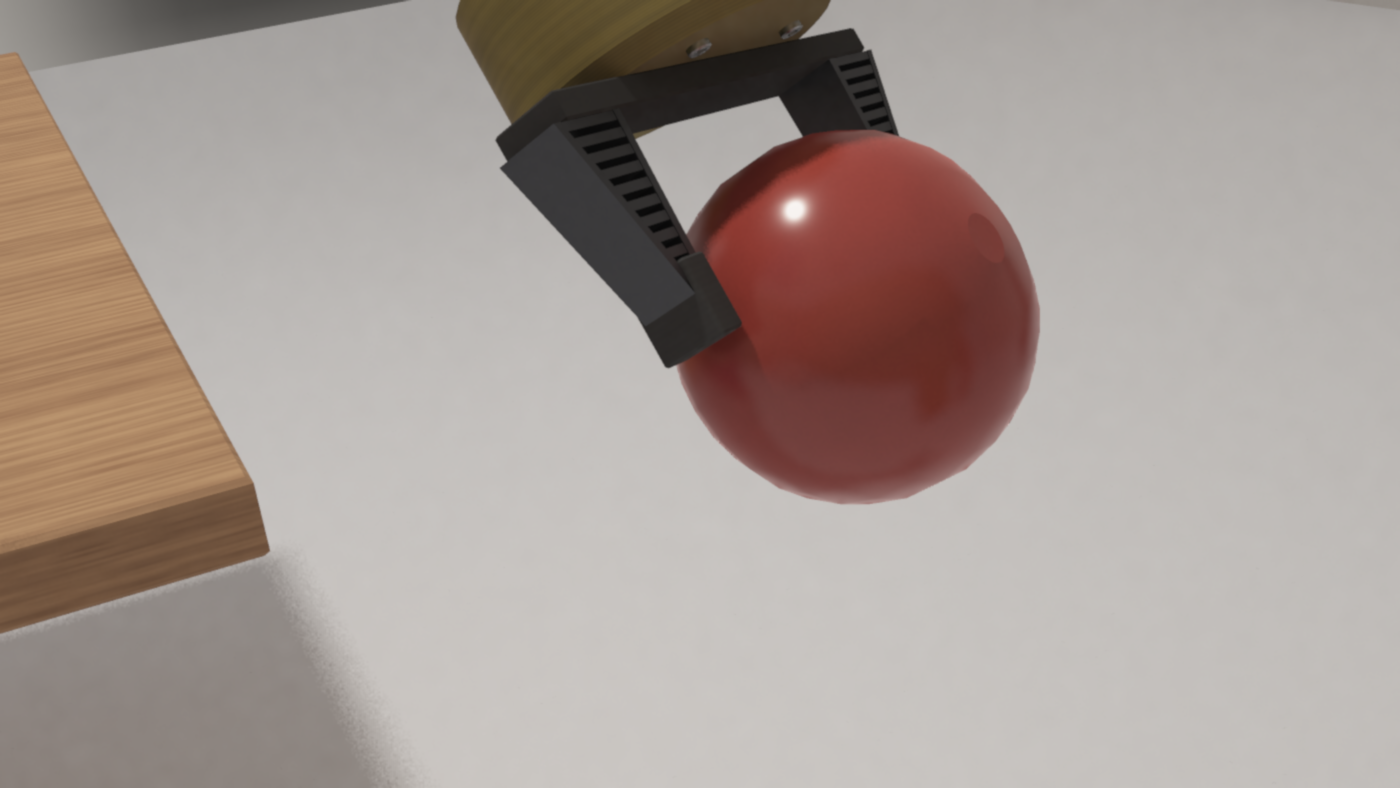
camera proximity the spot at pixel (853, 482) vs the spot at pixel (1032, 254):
the spot at pixel (853, 482)
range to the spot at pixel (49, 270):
0.8 m
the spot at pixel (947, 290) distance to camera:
0.3 m
